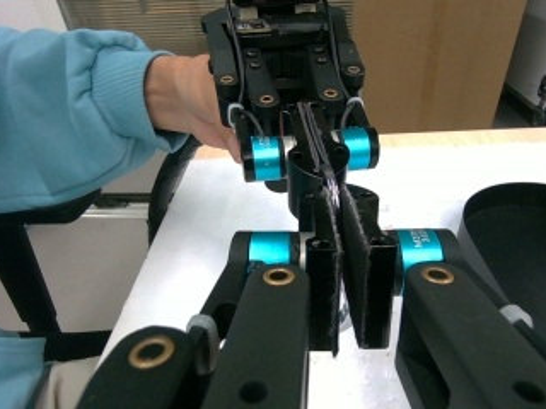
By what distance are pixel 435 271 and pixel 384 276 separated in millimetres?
12

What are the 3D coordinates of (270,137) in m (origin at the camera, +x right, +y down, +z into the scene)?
(-0.001, -0.029, 0.161)

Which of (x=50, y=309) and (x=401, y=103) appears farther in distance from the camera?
(x=401, y=103)

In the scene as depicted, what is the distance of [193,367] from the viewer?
5.8cm

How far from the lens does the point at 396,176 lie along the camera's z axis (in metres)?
0.45

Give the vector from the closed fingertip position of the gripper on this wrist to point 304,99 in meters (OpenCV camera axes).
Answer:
(0.000, -0.061, 0.079)

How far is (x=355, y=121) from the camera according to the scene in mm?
164

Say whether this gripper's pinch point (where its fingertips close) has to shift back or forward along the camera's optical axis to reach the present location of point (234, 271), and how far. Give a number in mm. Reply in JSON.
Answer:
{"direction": "back", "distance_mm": 25}

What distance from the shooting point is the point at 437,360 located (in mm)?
59

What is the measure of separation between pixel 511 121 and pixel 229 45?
226.8cm

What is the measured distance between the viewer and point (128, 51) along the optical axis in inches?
11.80

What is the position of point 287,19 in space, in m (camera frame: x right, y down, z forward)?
(0.008, -0.093, 0.185)

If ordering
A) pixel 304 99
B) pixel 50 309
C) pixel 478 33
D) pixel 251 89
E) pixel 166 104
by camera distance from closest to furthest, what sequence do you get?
pixel 251 89 → pixel 304 99 → pixel 166 104 → pixel 50 309 → pixel 478 33

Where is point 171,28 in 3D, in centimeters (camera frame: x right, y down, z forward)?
(-47.9, -84.0, 178.7)

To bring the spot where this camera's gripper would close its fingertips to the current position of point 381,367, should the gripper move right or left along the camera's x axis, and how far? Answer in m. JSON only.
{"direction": "right", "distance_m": 0.059}

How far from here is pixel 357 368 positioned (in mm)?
252

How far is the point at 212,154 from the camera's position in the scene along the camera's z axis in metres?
0.55

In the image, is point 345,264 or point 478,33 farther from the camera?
point 478,33

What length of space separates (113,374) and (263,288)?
0.03 metres

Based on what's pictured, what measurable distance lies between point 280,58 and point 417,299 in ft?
0.49

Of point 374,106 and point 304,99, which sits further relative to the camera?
point 374,106

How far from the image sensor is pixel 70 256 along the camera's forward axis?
1.38m

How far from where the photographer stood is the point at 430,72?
69.95 inches

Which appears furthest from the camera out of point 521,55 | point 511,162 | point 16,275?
point 521,55

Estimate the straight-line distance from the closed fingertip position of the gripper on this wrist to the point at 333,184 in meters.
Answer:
0.02

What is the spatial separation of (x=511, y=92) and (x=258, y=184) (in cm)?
223.0

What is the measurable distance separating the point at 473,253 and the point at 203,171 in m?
0.34
